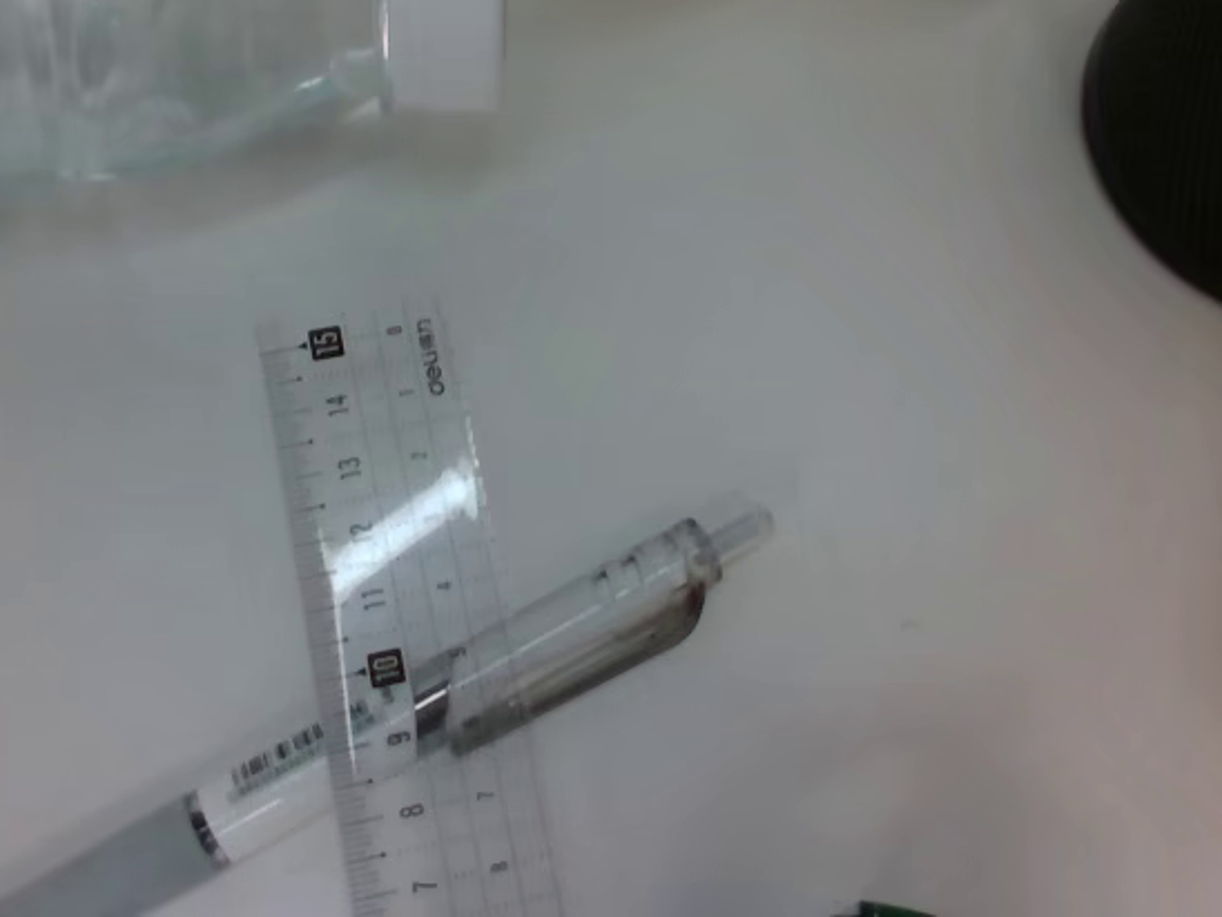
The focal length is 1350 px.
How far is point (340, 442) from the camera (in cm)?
21.8
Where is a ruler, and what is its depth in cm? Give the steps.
Pixel: (398, 565)
Edges: (311, 636), (503, 604)
Span in pixels = √((503 - 311)² + (636 - 604)²) = 195 px
Physical span ≈ 3.0 cm
Distance from the camera = focal length · physical span / span in pixels = 1350 · 3.0 / 195 = 20.8 cm
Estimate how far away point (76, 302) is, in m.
0.23
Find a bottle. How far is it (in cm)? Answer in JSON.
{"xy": [21, 12], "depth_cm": 20.1}
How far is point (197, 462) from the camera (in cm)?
21.7
